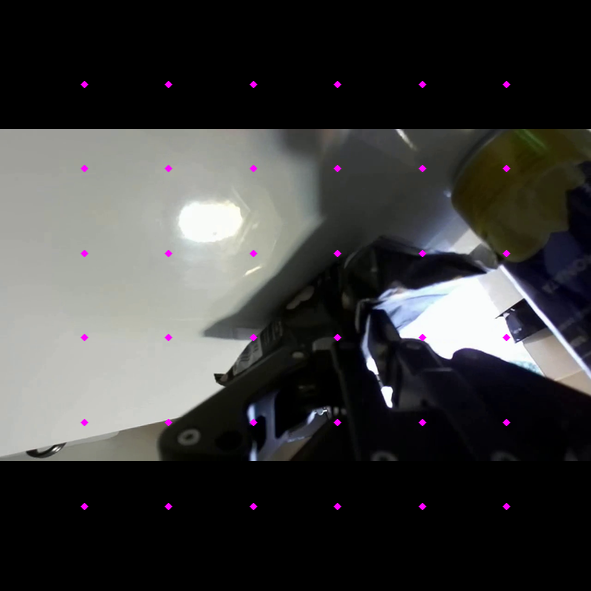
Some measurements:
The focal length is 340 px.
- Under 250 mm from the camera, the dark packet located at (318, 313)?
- Yes
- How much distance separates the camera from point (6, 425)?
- 242 mm
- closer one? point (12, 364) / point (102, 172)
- Point (102, 172)
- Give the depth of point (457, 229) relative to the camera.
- 210 mm
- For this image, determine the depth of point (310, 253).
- 183 mm
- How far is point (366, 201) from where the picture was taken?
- 163 mm
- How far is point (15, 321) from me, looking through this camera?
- 158 mm
